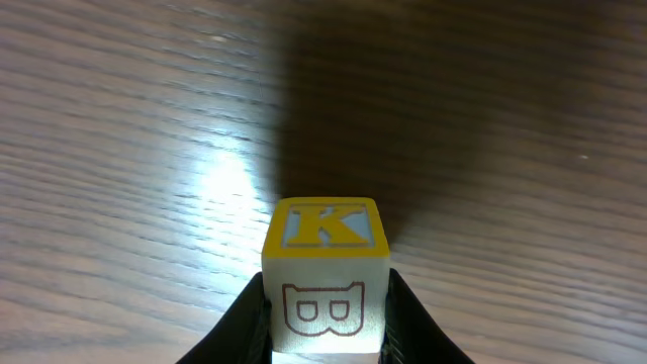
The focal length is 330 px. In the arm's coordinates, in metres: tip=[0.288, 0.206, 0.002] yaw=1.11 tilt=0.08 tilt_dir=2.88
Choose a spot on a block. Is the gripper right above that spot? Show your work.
Block: at (327, 264)
Spot straight below the gripper: (319, 301)
Offset right in the picture ≈ 0.002 m
Offset up in the picture ≈ 0.022 m
Picture right, in the arm's axes = (cos(yaw), sin(yaw)) = (cos(1.11), sin(1.11)) = (0.445, 0.896)
Picture up, in the arm's axes = (-sin(yaw), cos(yaw)) = (-0.896, 0.445)
Move = offset right × picture right + offset up × picture up = 0.002 × (0.445, 0.896) + 0.022 × (-0.896, 0.445) = (-0.019, 0.012) m
New position = tip + move = (0.288, 0.206) + (-0.019, 0.012) = (0.269, 0.218) m
Length of the move = √((-0.019)² + 0.012²) = 0.022 m
Lined up (within 0.02 m)? 0.022 ≥ 0.02, so no
